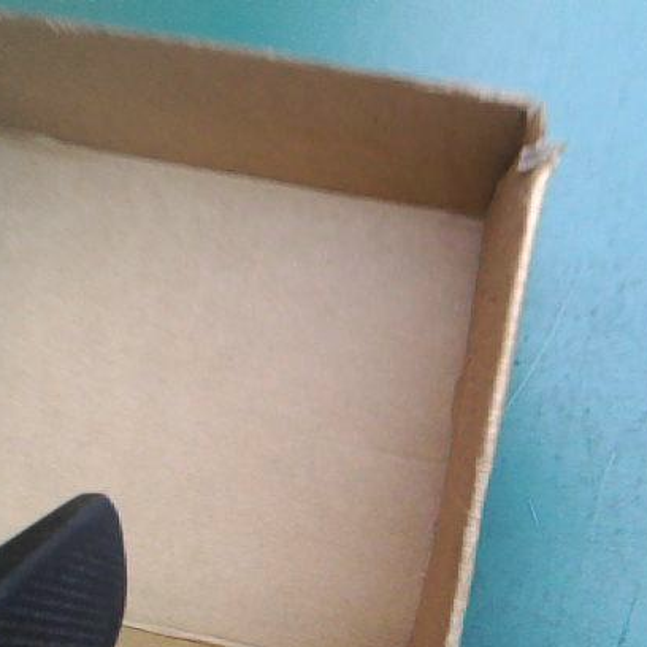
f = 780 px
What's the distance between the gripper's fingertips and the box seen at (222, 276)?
Roughly 210 millimetres
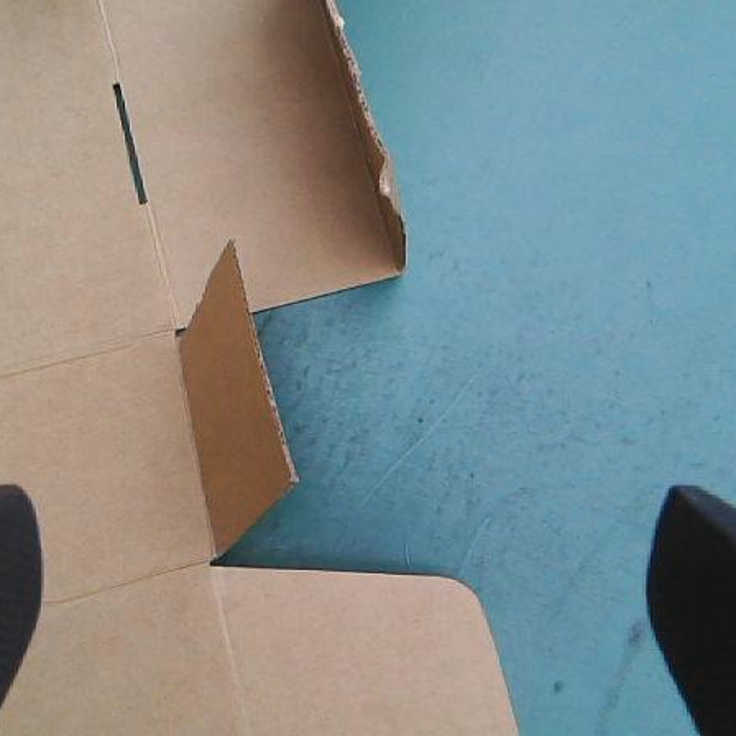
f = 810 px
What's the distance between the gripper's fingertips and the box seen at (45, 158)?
Roughly 302 millimetres
